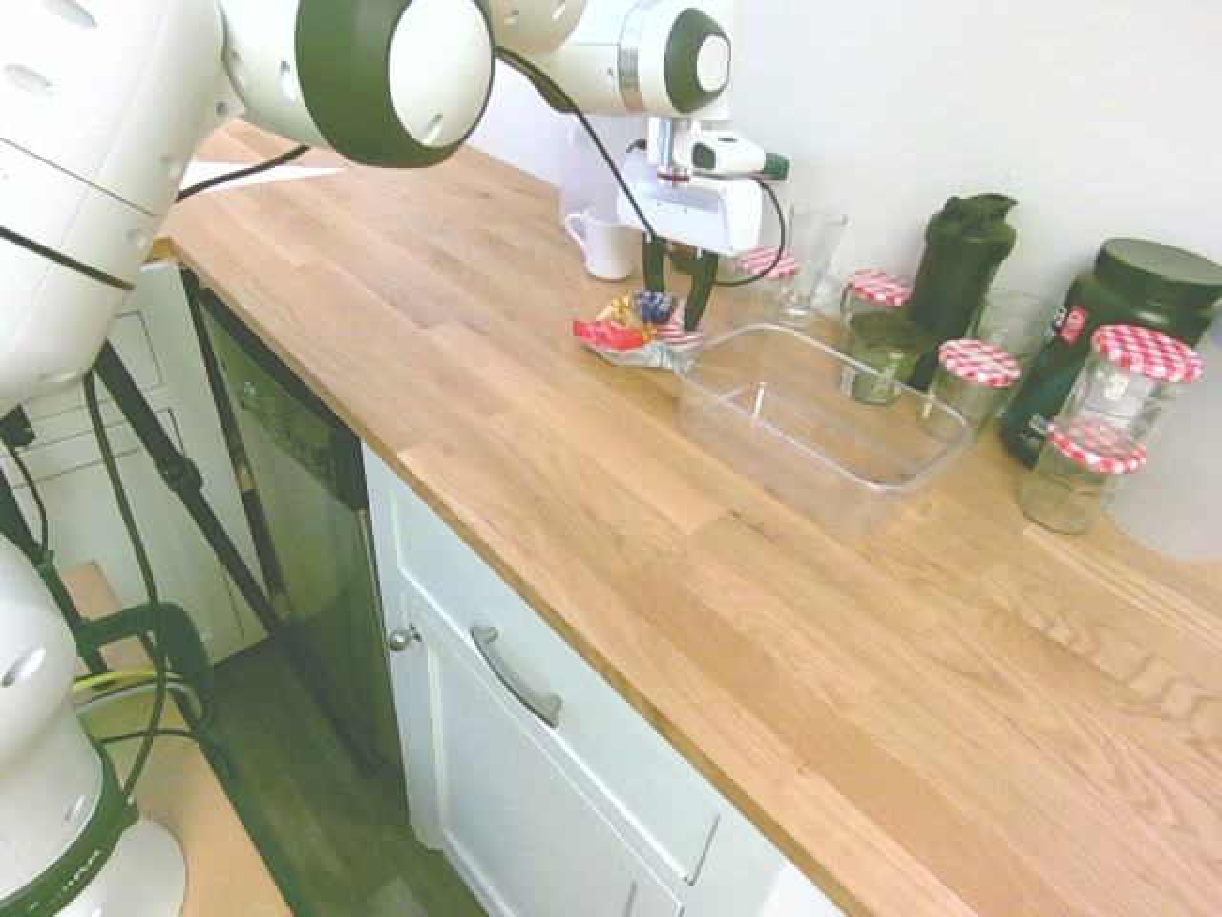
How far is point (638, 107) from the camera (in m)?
0.68
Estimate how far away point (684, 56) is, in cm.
63.2
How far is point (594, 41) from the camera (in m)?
0.66
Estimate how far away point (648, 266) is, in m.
0.87
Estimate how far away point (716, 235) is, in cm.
76.1
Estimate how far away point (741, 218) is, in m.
0.74
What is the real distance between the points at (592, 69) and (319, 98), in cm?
40.8
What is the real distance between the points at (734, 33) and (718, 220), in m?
0.17
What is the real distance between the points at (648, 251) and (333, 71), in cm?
58.0
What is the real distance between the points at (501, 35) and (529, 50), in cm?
3.9
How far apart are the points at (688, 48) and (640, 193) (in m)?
0.22
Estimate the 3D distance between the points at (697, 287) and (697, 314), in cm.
3.4
